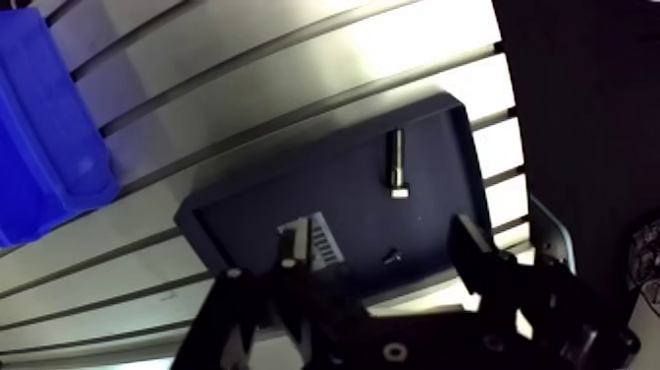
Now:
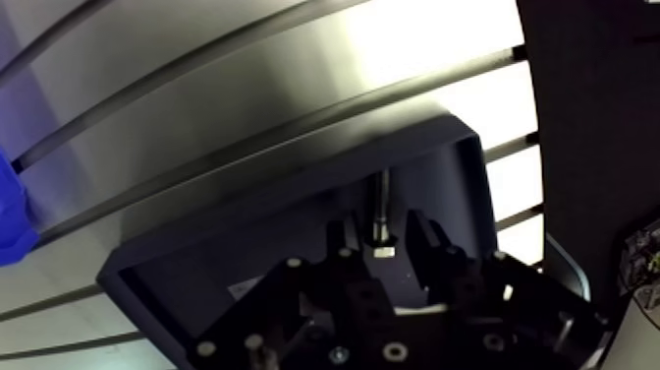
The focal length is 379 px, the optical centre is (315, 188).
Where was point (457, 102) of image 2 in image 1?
[454, 85]
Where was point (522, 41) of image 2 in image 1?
[499, 38]
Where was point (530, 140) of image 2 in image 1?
[511, 114]
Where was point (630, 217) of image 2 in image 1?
[637, 212]
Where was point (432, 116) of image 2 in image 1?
[434, 94]
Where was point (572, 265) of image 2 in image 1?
[556, 223]
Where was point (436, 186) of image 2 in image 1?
[437, 146]
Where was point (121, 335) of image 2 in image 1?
[180, 279]
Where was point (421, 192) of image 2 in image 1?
[426, 150]
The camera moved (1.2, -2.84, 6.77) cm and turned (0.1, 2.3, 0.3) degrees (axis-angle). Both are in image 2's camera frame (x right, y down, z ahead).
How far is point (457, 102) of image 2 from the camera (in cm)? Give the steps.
Same point in image 1: (454, 85)
Lens distortion: too large to triangulate
Depth by eye ≈ 17.5 cm
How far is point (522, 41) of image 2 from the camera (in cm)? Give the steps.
Same point in image 1: (499, 38)
Lens distortion: too large to triangulate
Depth by eye ≈ 16.0 cm
